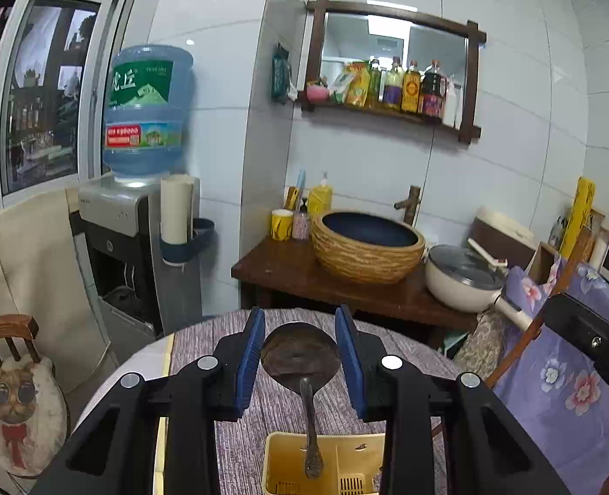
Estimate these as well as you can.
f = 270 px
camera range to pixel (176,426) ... 4.7 centimetres.
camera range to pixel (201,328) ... 52.3 centimetres.
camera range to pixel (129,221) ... 56.0 centimetres.
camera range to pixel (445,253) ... 77.6 centimetres.
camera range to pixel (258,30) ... 57.0 centimetres.
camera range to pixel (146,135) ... 55.8 centimetres.
